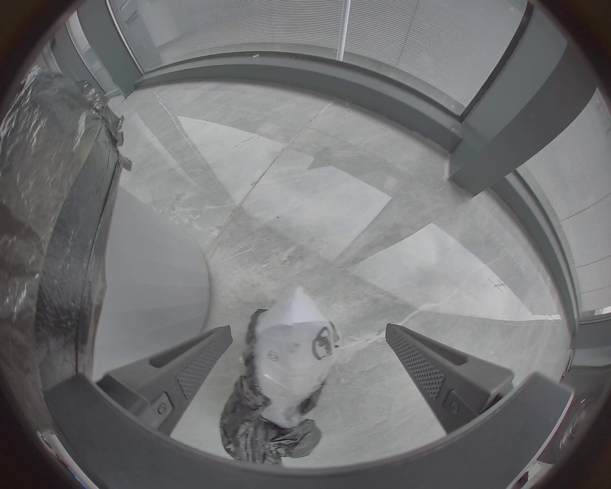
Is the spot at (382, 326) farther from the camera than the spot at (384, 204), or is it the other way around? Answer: Of the spot at (382, 326) and the spot at (384, 204), the one farther from the camera is the spot at (384, 204).
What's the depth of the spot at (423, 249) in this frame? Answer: The depth of the spot at (423, 249) is 7.9 inches.
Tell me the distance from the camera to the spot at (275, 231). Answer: Along the camera's viewing axis, the spot at (275, 231) is 8.3 inches out.
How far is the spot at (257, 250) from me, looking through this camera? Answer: In camera coordinates, the spot at (257, 250) has a depth of 8.1 inches.
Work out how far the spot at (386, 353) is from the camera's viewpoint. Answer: From where the picture was taken, the spot at (386, 353) is about 7.0 inches away.
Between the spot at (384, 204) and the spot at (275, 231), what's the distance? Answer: The direct distance between the spot at (384, 204) and the spot at (275, 231) works out to 6.2 inches.
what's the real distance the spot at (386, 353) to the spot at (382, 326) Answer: Going straight from the spot at (386, 353) to the spot at (382, 326) covers 1.6 inches.
